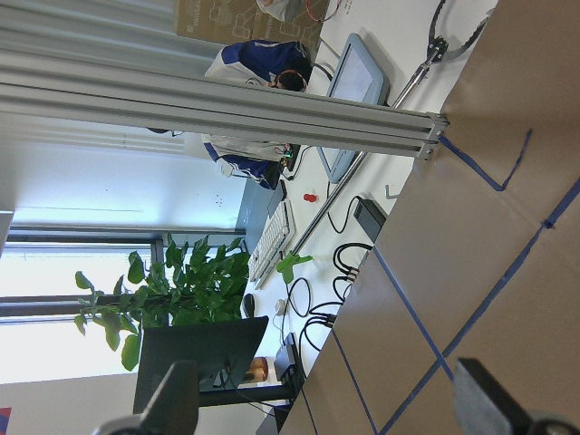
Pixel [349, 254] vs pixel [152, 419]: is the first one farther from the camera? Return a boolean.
true
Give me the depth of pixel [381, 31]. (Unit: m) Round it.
0.91 m
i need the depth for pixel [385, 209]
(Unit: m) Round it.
0.87 m
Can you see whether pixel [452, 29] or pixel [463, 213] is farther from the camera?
pixel [452, 29]
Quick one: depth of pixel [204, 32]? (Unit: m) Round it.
2.70 m
